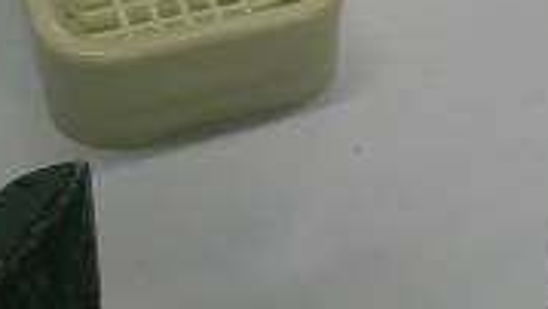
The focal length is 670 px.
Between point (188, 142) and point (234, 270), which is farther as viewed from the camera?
point (188, 142)

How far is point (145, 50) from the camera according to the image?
0.161 meters

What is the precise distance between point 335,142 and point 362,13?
0.056 metres

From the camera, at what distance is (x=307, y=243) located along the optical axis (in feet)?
0.547

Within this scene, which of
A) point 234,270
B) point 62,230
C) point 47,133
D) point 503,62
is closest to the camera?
point 62,230

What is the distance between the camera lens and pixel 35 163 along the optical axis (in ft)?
0.576

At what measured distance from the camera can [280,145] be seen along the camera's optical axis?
0.185 meters

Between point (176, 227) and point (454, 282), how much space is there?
7.0cm

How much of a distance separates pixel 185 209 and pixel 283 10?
5.7 centimetres

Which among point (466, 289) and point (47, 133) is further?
point (47, 133)

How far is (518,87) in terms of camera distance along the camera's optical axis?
20.4 centimetres

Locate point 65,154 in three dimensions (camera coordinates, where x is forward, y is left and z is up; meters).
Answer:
(0.178, 0.056, 0.000)

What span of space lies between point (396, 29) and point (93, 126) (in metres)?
0.102

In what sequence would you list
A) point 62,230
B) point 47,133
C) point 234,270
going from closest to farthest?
point 62,230, point 234,270, point 47,133

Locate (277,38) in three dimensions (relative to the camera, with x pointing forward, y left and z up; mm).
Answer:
(172, -1, 30)

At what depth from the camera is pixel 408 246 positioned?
16.8 cm

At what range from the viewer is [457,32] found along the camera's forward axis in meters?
0.217

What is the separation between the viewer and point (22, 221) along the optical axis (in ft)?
0.260

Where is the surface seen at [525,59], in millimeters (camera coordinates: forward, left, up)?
(211, -79, 30)

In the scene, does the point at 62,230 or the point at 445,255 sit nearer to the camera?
the point at 62,230

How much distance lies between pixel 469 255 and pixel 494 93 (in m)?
0.058

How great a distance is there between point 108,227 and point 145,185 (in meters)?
0.015

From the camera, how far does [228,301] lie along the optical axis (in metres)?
0.156
